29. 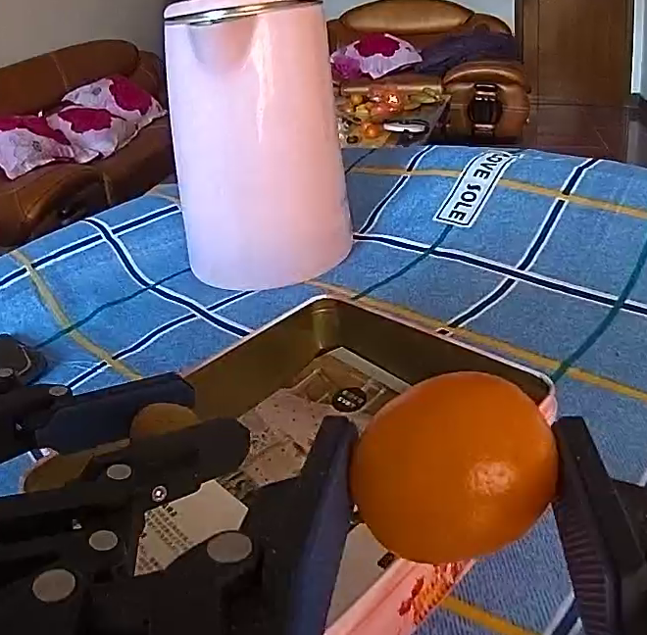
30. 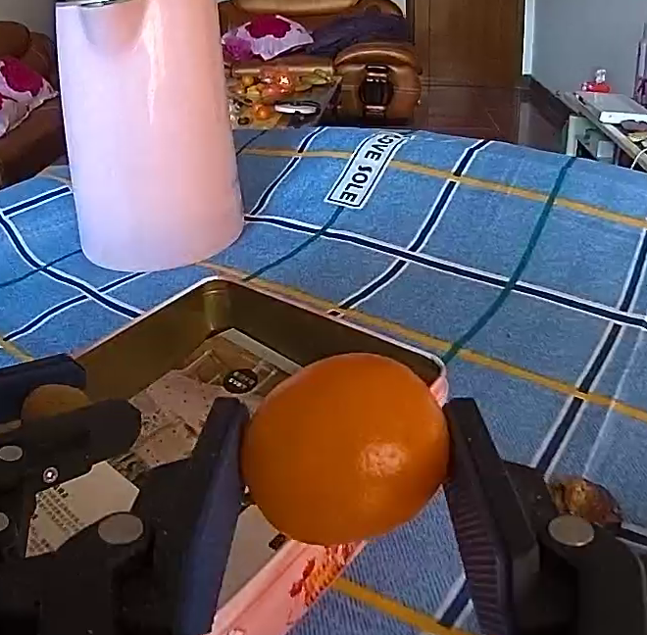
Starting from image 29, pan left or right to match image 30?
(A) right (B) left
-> (A)
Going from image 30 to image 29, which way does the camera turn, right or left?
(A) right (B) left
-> (B)
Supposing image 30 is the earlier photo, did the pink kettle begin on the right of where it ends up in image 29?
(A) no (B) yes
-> (A)
